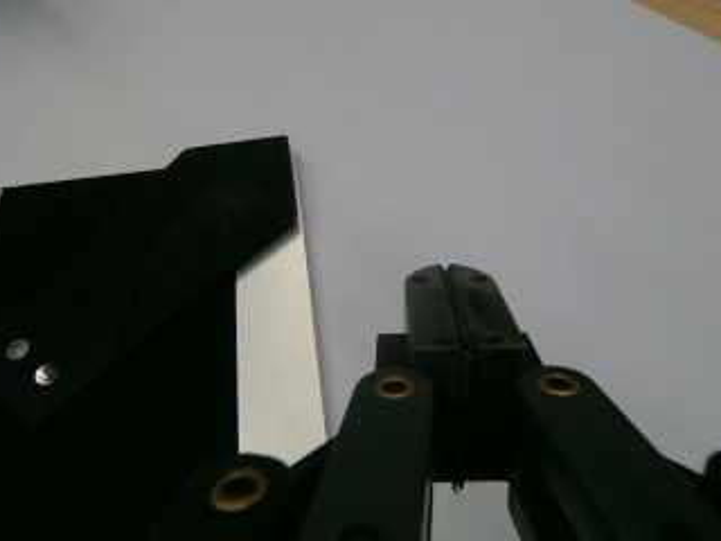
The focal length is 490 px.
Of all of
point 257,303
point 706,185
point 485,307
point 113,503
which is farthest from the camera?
point 706,185

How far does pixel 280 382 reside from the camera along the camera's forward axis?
0.179 metres

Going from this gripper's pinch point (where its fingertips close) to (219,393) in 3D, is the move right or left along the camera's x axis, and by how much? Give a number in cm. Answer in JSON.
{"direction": "left", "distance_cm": 6.8}

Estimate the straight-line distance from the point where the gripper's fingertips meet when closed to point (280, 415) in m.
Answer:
0.089

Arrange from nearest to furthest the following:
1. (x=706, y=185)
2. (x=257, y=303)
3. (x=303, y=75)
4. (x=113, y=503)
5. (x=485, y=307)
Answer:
(x=485, y=307) → (x=113, y=503) → (x=257, y=303) → (x=706, y=185) → (x=303, y=75)

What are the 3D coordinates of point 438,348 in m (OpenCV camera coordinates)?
(0.012, 0.012, 0.075)

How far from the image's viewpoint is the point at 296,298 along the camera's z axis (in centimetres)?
19.7

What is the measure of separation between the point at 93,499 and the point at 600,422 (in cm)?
16.1

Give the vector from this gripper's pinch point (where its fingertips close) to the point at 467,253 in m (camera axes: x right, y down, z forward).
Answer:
(0.027, -0.014, 0.097)

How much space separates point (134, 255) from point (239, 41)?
0.521 feet

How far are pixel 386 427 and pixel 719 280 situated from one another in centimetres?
20.3

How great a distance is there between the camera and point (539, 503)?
64mm

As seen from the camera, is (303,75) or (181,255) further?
(303,75)

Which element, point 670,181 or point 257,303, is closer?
point 257,303

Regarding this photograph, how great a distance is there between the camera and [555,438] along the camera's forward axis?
0.058 meters

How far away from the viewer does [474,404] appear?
75 mm

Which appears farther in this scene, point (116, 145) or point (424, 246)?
point (116, 145)

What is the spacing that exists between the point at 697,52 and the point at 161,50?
1.056 ft

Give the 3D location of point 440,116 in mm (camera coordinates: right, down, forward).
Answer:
(43, -81, 255)

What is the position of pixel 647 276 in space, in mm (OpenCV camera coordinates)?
(123, 2, 199)

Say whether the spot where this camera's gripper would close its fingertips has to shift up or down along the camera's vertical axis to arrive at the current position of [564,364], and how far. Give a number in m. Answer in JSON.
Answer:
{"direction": "down", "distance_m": 0.029}

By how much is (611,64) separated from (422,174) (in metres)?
0.149

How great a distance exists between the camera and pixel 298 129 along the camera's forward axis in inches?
9.90

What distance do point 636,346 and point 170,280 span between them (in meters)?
0.182

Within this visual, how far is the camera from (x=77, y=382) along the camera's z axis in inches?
6.89

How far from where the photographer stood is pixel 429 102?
0.261 metres

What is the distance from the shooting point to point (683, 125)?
9.80 inches
